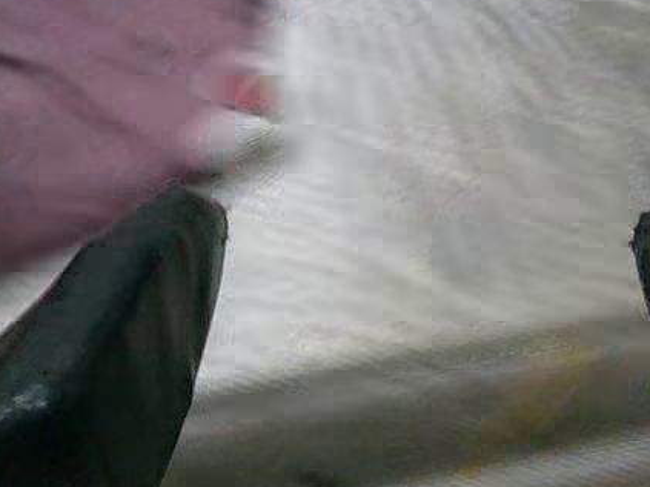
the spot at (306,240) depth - 372 millimeters
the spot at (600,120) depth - 469 millimeters
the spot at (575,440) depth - 295 millimeters
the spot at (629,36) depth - 592 millimeters
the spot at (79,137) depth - 354 millimeters
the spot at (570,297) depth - 330 millimeters
